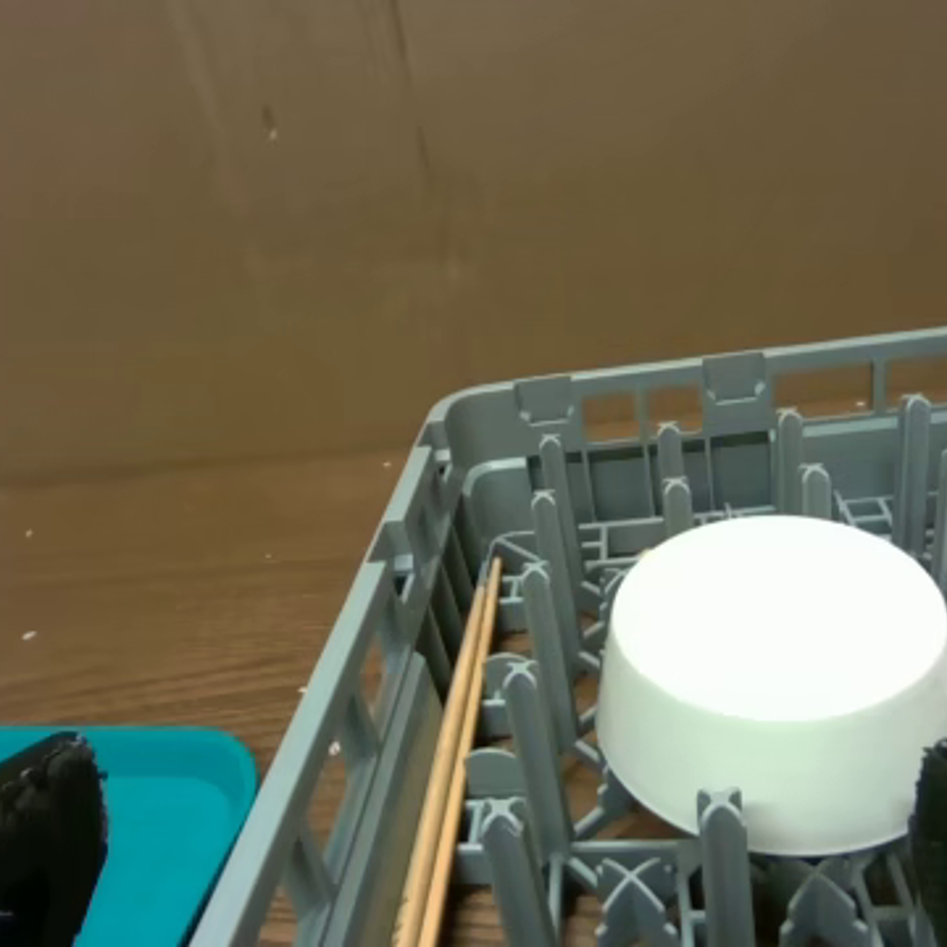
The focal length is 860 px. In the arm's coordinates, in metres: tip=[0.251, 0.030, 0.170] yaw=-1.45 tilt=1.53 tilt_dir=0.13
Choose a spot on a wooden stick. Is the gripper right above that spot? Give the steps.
Wooden stick: at (416, 885)
Spot straight below the gripper: below the picture
Offset right in the picture: about -0.056 m
Offset up in the picture: about 0.112 m
Picture right, in the arm's axes = (cos(yaw), sin(yaw)) = (cos(-1.45), sin(-1.45)) = (0.121, -0.993)
Picture up, in the arm's axes = (-sin(yaw), cos(yaw)) = (0.993, 0.121)
Move = offset right * picture right + offset up * picture up = -0.056 * (0.121, -0.993) + 0.112 * (0.993, 0.121) = (0.104, 0.069) m
Target = tip + move = (0.251, 0.030) + (0.104, 0.069) = (0.355, 0.099) m
Distance to move = sqrt(0.104^2 + 0.069^2) = 0.125 m
Lined up (within 0.02 m)? 0.125 >= 0.02, so no
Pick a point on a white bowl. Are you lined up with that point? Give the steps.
White bowl: at (785, 687)
Spot straight below the gripper: below the picture
Offset right in the picture: about 0.059 m
Offset up in the picture: about 0.108 m
Picture right, in the arm's axes = (cos(yaw), sin(yaw)) = (cos(-1.45), sin(-1.45)) = (0.121, -0.993)
Picture up, in the arm's axes = (-sin(yaw), cos(yaw)) = (0.993, 0.121)
Move = offset right * picture right + offset up * picture up = 0.059 * (0.121, -0.993) + 0.108 * (0.993, 0.121) = (0.114, -0.046) m
Target = tip + move = (0.251, 0.030) + (0.114, -0.046) = (0.365, -0.016) m
Distance to move = sqrt(0.114^2 + (-0.046)^2) = 0.123 m
Lined up (within 0.02 m)? 0.123 >= 0.02, so no
